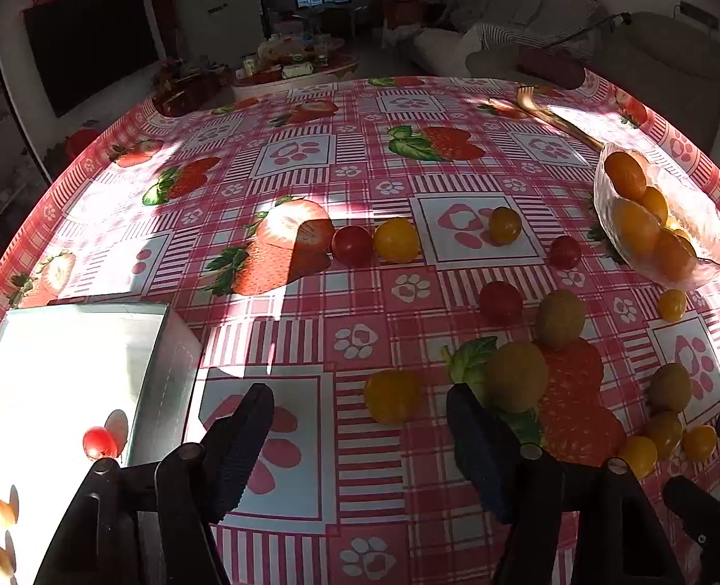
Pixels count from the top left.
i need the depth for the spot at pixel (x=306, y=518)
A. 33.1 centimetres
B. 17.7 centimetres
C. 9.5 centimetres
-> C. 9.5 centimetres
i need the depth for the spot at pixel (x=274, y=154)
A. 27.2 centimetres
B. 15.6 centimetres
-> A. 27.2 centimetres
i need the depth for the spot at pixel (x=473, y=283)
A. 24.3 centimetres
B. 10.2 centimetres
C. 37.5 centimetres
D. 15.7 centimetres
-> D. 15.7 centimetres
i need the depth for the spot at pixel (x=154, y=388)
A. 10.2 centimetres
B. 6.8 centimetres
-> A. 10.2 centimetres
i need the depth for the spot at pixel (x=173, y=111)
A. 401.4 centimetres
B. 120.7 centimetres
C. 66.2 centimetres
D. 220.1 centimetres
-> D. 220.1 centimetres
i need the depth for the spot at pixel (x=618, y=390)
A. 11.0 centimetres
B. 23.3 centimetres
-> A. 11.0 centimetres
